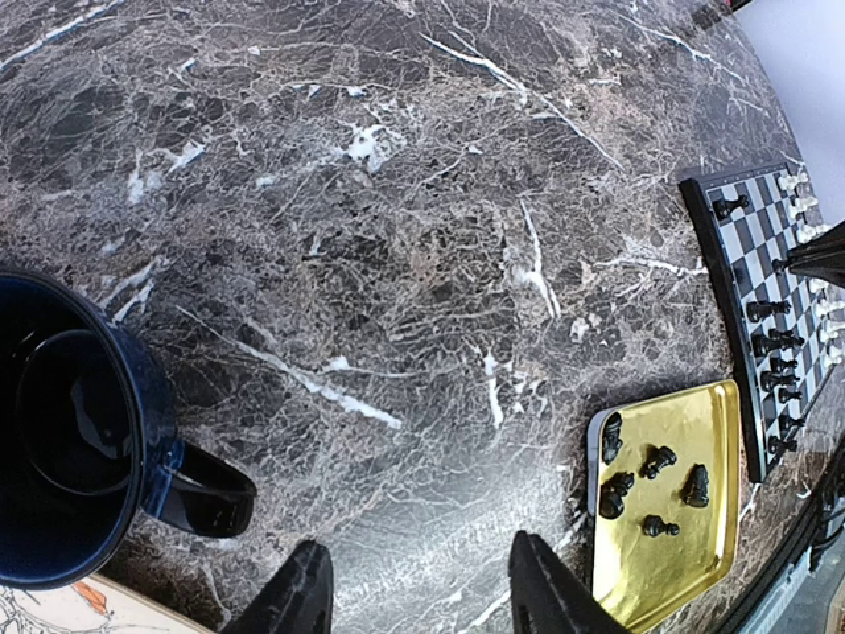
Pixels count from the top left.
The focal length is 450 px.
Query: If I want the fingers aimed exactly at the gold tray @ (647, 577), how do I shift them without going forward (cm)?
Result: 16.8 centimeters to the right and 18.9 centimeters down, then it's aligned.
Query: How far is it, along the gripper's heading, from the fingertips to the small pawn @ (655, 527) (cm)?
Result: 11.6 centimeters from the fingertips.
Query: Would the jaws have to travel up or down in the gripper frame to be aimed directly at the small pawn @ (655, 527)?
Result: To aim directly at the small pawn @ (655, 527), the end effector must shift, in its own frame, down.
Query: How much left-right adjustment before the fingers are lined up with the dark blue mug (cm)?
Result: That's 13.9 centimeters to the left.
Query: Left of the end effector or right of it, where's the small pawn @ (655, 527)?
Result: The answer is right.
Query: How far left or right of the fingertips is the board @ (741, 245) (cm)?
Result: Probably 28.8 centimeters to the right.
